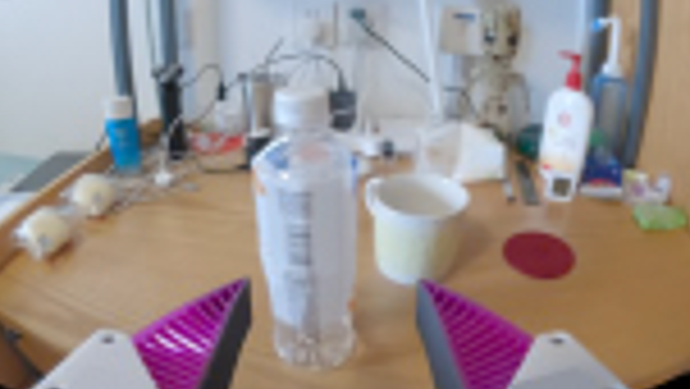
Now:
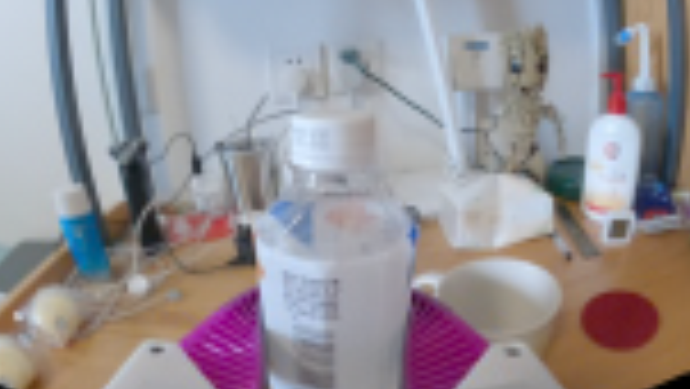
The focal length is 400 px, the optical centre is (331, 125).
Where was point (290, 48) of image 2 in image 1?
[309, 1]
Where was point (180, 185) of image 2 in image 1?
[207, 105]
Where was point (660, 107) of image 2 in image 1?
[624, 93]
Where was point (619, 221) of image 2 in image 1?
[560, 180]
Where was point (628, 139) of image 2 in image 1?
[579, 112]
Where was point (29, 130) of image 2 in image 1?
[76, 56]
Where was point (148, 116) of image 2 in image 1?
[184, 49]
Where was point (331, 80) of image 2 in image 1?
[340, 32]
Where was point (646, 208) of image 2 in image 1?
[593, 176]
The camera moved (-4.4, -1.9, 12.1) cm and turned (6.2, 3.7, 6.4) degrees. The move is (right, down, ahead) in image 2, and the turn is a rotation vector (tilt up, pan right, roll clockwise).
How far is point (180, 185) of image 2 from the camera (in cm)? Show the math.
Same point in image 1: (207, 105)
Lens distortion: too large to triangulate
Estimated depth ≈ 65.1 cm
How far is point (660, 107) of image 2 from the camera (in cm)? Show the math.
Same point in image 1: (624, 93)
Lens distortion: too large to triangulate
Estimated depth ≈ 42.7 cm
